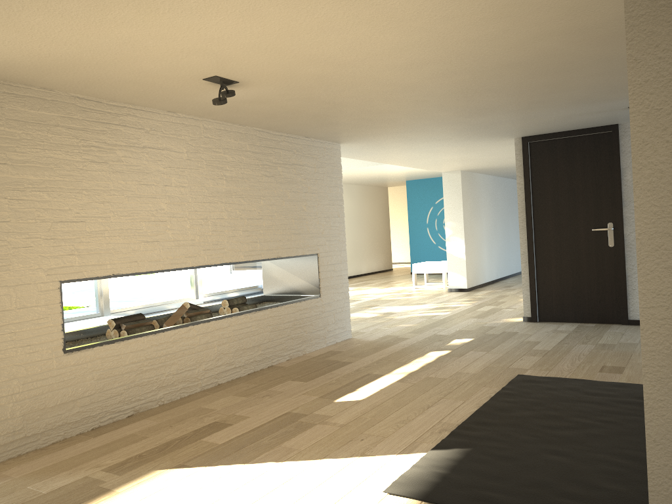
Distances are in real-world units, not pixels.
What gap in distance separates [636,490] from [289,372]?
2.76 metres

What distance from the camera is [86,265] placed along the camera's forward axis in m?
3.40

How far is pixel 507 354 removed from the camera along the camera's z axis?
15.4 feet

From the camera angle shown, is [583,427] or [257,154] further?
[257,154]

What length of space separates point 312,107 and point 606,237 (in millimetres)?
3399

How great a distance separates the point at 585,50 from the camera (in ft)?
10.2

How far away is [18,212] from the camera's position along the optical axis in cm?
307

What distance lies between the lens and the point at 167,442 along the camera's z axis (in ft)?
10.1

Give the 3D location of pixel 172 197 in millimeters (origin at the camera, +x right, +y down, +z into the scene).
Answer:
(-1114, -322, 3959)

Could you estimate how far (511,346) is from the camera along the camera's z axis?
5009 mm

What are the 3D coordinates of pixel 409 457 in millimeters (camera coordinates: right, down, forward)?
(340, 986, 2700)

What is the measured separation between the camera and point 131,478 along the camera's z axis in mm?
2647

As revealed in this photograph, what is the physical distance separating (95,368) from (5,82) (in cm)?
165

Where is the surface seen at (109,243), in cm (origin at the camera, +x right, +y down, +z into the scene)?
(-137, 0, 353)

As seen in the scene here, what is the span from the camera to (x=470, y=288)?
9.44 m

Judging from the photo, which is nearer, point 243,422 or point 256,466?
point 256,466

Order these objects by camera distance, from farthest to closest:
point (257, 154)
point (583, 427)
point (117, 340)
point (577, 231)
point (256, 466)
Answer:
point (577, 231), point (257, 154), point (117, 340), point (583, 427), point (256, 466)

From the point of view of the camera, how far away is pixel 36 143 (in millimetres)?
3165

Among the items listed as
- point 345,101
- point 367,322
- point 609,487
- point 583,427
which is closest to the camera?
point 609,487

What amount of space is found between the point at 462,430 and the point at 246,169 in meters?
2.63

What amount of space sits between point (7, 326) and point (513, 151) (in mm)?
6054

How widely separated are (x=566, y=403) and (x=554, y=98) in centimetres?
221

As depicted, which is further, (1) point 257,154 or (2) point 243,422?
(1) point 257,154
